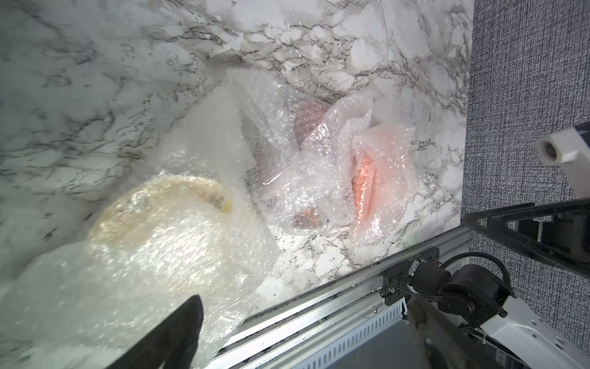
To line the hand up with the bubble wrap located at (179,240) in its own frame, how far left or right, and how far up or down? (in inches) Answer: To line the gripper up with the bubble wrap located at (179,240) in its own frame, it should move 4 in to the left and 1 in down.
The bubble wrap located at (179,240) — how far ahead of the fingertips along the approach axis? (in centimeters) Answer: Around 7 cm forward.
